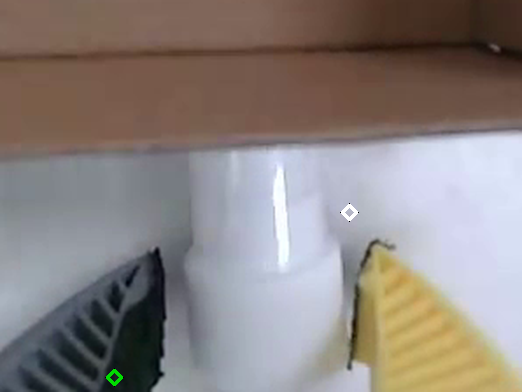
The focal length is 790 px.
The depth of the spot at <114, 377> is 104mm.
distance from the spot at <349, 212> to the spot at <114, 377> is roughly 51mm
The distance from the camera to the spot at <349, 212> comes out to 136mm.
